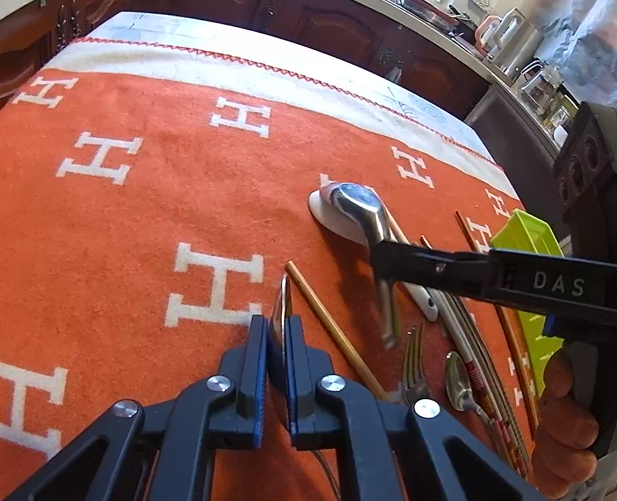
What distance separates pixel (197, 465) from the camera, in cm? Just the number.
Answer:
4.8
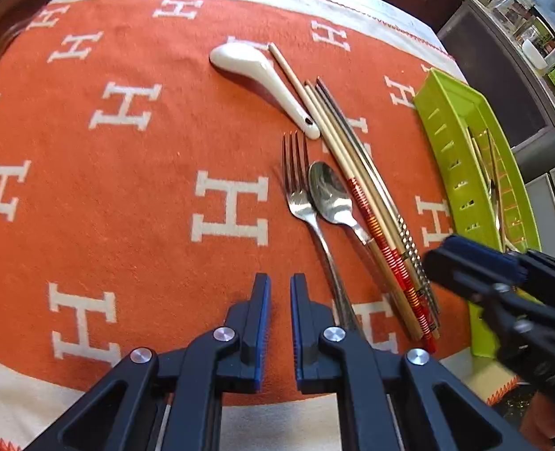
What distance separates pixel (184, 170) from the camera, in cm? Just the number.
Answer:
16.2
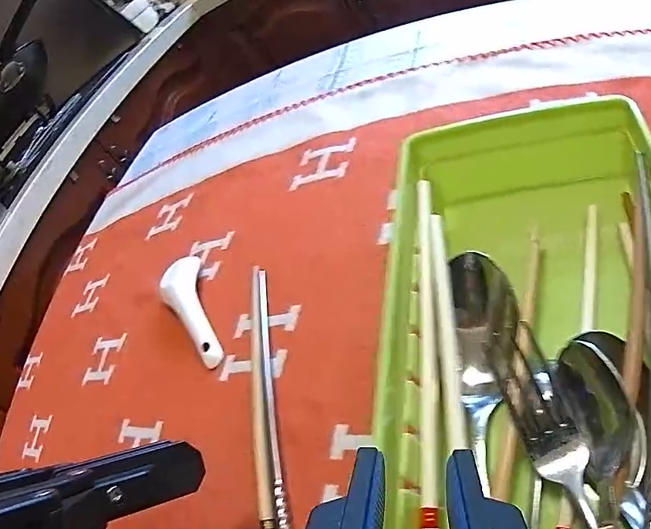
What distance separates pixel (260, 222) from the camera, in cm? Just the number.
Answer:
34.6
